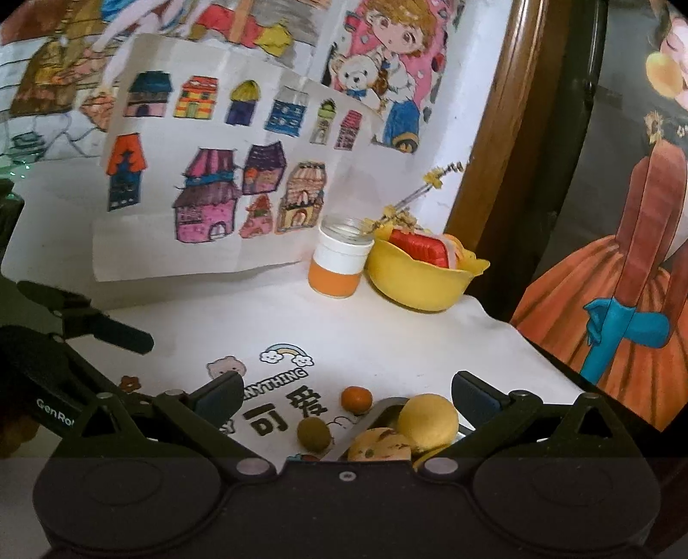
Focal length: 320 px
Of the surface at <491, 305> and the orange fruit at pixel <356, 399>, which sits deeper in the scene? Answer: The surface at <491, 305>
What's the length of the vector from the orange fruit at pixel <356, 399> to the tray at pixel <387, 406>? Answer: 3 cm
Estimate the distance between the camera and the surface at <280, 242>. Answer: 42 cm
How far does the surface at <358, 414> lie from the point of view of this shot? Answer: 28 cm
